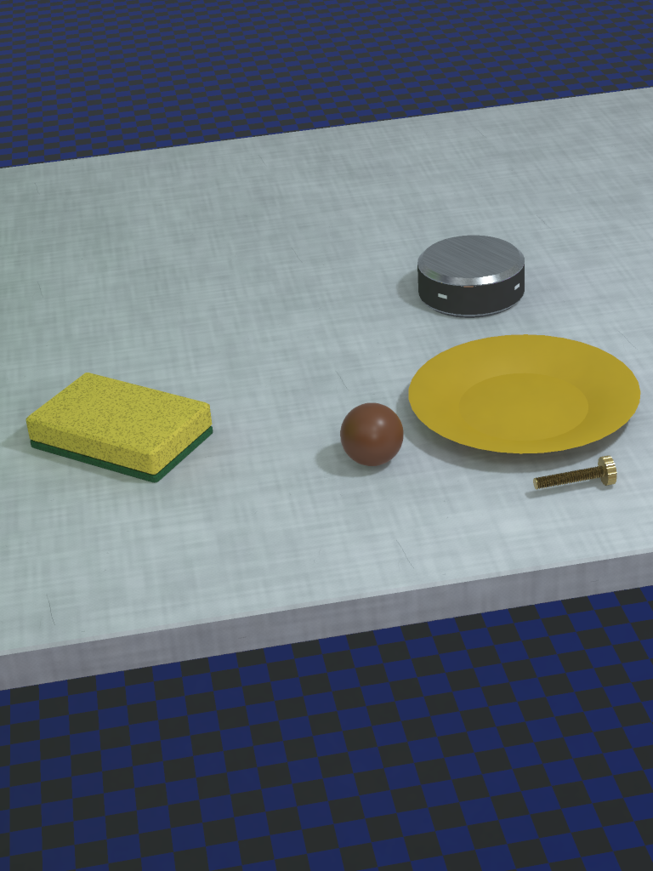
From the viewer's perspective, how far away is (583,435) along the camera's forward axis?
103.6 centimetres

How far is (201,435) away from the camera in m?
1.081

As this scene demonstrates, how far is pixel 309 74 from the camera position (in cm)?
355.3

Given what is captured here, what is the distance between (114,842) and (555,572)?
826 mm

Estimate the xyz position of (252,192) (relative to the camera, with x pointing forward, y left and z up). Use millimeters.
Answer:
(1447, 69, 228)

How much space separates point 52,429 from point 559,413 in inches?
13.92

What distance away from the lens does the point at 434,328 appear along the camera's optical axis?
1202mm

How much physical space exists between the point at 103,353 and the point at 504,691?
76.2 cm

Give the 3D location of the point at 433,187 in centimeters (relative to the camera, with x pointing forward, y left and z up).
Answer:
(143.1, -9.9, 23.0)

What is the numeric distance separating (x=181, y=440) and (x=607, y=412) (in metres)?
0.294

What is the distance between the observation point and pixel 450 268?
1.211 meters

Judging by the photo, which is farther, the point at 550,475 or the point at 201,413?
the point at 201,413

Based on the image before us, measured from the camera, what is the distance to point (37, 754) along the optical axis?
1724mm

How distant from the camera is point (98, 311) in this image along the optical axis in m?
1.263

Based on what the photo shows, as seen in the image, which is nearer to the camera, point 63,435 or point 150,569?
point 150,569

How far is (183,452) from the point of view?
41.92 inches

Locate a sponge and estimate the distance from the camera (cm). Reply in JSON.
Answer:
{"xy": [120, 426], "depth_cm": 106.1}

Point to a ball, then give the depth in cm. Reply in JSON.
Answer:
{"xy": [371, 434], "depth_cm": 101.8}

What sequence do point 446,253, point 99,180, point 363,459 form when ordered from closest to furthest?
point 363,459, point 446,253, point 99,180
